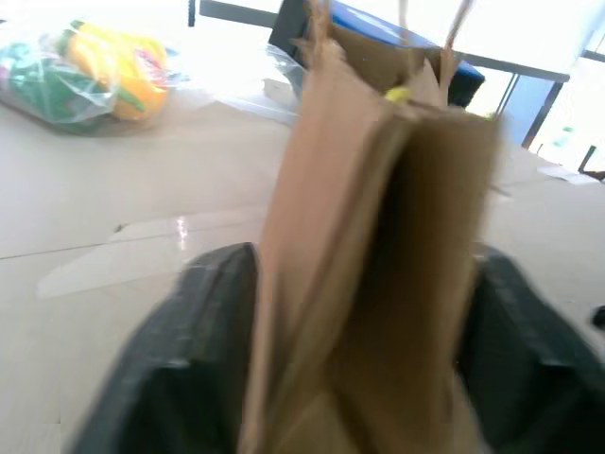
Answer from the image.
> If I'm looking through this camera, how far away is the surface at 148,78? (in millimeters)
roughly 350 mm
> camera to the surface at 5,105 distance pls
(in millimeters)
roughly 348 mm
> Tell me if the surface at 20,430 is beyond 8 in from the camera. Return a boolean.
false
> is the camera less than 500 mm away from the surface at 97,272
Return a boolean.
true
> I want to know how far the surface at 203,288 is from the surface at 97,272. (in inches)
roughly 6.6 in
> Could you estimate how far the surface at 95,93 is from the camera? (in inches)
roughly 12.0 in
